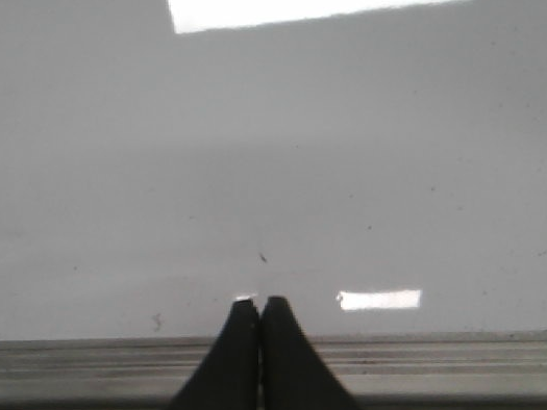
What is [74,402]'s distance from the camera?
0.164m

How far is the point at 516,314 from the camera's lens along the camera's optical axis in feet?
0.529

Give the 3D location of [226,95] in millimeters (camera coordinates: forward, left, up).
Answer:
(175, 16, 38)

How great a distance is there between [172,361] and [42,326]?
1.82 inches

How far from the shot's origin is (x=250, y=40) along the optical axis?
17.6cm

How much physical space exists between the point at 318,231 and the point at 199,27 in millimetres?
82

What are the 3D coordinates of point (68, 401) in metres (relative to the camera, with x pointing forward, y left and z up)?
(0.164, 0.066, -0.063)

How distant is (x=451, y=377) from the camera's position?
15.8cm

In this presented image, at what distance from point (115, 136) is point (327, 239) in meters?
0.081

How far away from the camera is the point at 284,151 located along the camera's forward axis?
17.2 centimetres

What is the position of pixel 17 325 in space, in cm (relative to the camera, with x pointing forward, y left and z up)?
(17.1, 8.6, -4.0)

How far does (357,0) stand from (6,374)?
17.1cm

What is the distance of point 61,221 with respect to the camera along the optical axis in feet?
0.573

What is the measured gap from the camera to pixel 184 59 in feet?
0.581

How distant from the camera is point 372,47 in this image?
17.3 cm

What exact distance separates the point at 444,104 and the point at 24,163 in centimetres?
14.5

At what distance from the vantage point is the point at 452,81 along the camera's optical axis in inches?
6.68

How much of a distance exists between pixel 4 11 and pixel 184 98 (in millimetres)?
74
